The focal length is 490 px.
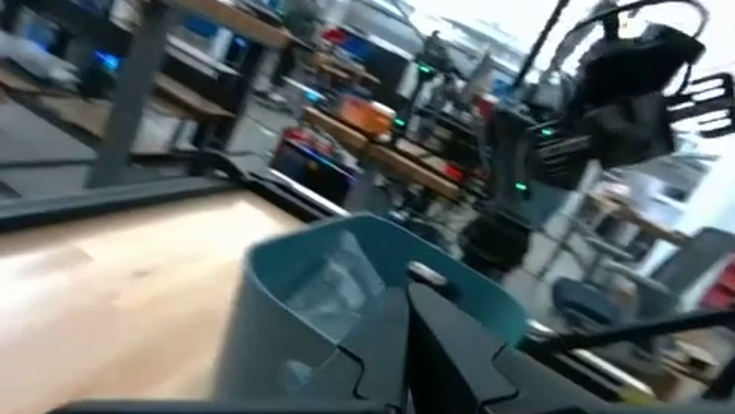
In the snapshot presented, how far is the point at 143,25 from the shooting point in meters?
1.34

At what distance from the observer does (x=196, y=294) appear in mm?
446

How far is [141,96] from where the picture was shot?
1410 mm

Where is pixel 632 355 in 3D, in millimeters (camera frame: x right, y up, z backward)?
(1241, -696, -2270)

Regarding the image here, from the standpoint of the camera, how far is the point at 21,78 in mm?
1893

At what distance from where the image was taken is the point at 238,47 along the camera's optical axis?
1970 mm

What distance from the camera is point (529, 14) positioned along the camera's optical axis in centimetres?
472.7

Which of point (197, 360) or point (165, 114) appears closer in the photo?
point (197, 360)

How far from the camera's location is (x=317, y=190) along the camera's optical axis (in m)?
2.75

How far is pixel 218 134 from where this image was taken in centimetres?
203.8

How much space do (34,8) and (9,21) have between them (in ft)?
0.59

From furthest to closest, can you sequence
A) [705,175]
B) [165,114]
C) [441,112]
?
[705,175], [441,112], [165,114]

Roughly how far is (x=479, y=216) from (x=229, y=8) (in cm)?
123.7

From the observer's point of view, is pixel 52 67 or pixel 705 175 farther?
pixel 705 175

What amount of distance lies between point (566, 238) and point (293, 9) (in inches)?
136.63

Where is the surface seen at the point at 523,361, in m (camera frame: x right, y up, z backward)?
(0.022, -0.022, -0.069)

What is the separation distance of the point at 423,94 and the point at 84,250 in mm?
2377

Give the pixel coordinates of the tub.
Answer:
[308,294]
